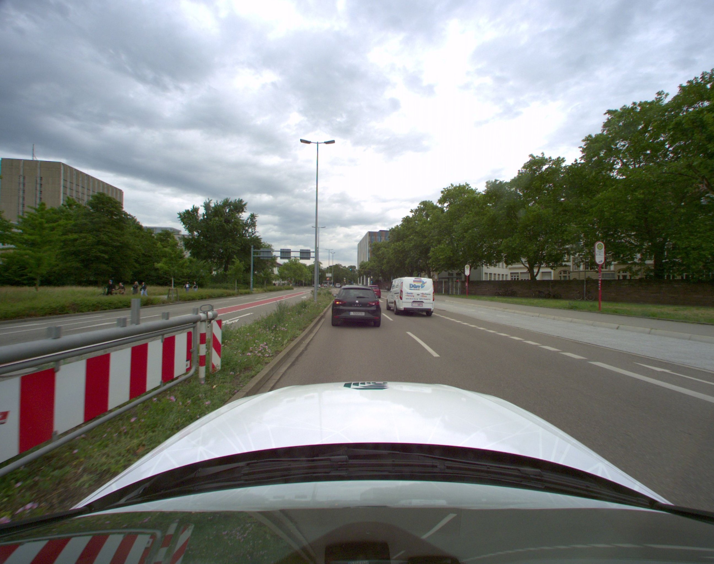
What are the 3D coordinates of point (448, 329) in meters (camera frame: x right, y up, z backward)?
(3.04, -1.69, -9.38)

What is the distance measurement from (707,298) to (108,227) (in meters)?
57.9

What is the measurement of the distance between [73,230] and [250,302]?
21.8m

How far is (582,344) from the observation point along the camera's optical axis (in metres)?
7.12

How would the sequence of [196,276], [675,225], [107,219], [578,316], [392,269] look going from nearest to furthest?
[578,316] → [675,225] → [107,219] → [196,276] → [392,269]

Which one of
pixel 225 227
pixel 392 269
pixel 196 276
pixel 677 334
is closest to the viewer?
pixel 677 334

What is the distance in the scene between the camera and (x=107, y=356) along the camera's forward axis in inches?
92.1

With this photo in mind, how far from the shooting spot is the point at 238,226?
50863 millimetres

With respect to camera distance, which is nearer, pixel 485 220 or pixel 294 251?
pixel 485 220

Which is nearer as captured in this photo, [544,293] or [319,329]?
[319,329]

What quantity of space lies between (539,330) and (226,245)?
168ft

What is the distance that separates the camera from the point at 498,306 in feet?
59.8

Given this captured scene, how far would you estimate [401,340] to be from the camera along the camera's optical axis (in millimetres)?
6997

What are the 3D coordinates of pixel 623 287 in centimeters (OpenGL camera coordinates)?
(2646, -70, -2702)

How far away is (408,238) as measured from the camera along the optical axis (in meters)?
49.5

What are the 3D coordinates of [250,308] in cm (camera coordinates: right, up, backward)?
(-734, -185, -1761)

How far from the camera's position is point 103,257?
91.9ft

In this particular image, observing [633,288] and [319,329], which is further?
[633,288]

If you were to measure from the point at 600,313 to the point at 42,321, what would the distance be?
87.9ft

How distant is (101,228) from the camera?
2872cm

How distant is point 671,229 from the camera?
84.2 ft

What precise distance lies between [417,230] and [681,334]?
40.3 metres

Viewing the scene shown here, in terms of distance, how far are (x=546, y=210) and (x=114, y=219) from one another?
47014 millimetres
